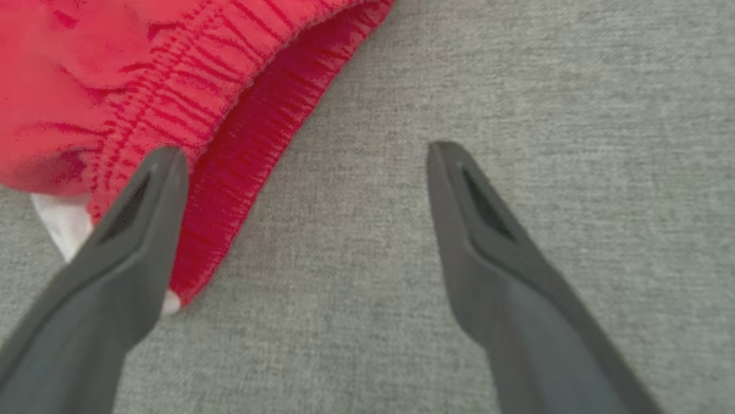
Q: When you look at this photo, can you tell me which of the two, point <292, 196> or point <67, 377>, is positioned farther away from the camera that took it?
A: point <292, 196>
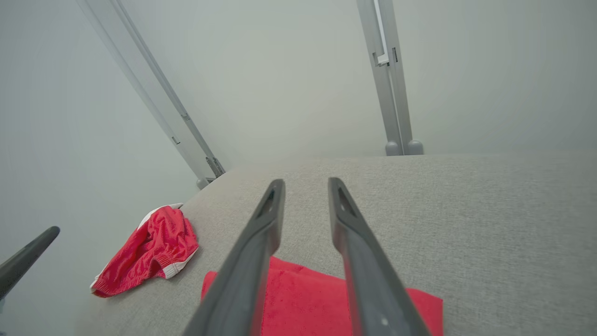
Q: When you look at this photo, can you tell me which of the two, point <119, 323> or point <464, 266>, is positioned farther away from the camera that took it?
A: point <119, 323>
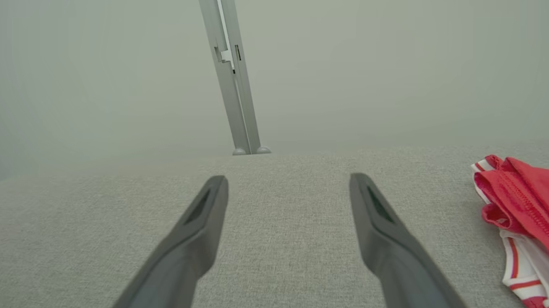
Q: When you look at this photo, can you tell me which of the two, point <515, 45> or point <40, 235>, is positioned farther away from the camera that took it?
A: point <515, 45>
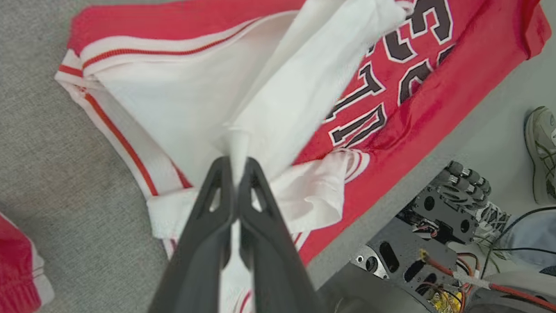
Q: When you look at this photo, can you tell me which of the two, point <87, 61> or point <388, 159>, is positioned farther away from the camera that took it?
A: point <388, 159>
